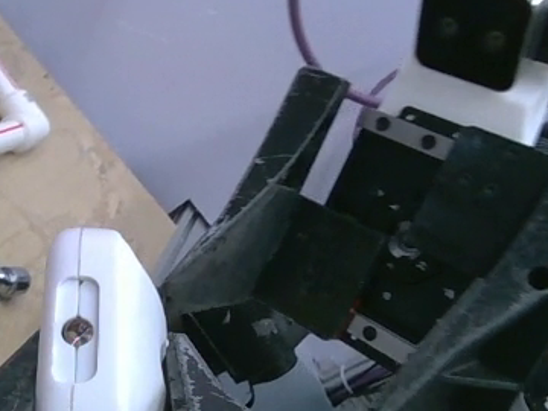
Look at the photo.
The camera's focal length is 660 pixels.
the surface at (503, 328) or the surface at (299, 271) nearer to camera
surface at (503, 328)
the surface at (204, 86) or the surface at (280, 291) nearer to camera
surface at (280, 291)
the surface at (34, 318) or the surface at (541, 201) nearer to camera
surface at (541, 201)
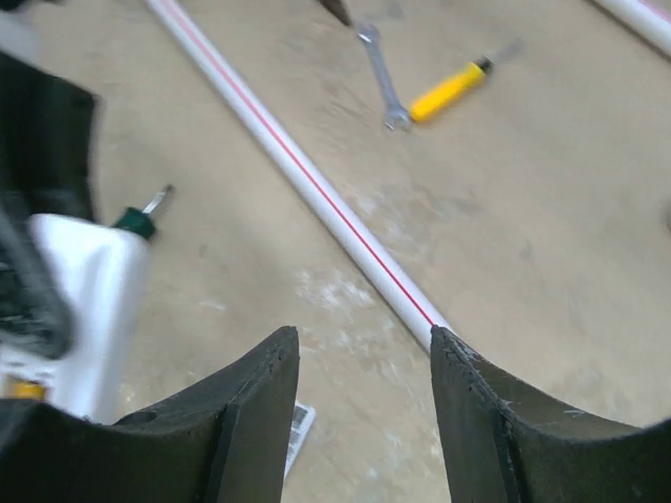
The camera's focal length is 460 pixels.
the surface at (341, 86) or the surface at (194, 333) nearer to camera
surface at (194, 333)
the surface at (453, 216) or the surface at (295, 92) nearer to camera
surface at (453, 216)
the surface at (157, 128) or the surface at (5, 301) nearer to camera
surface at (5, 301)
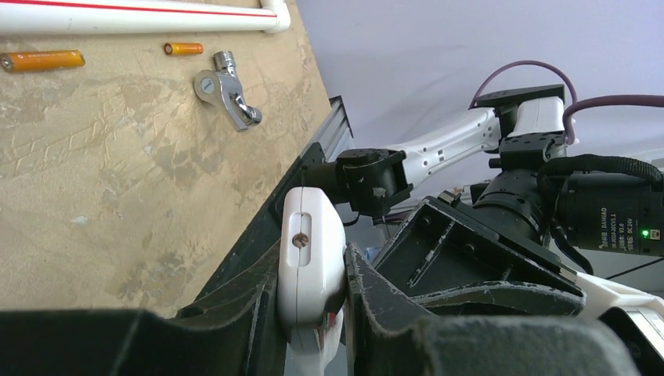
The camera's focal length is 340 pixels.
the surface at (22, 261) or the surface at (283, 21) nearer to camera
surface at (22, 261)
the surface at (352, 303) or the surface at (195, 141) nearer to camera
surface at (352, 303)
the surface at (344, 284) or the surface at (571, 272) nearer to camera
surface at (344, 284)
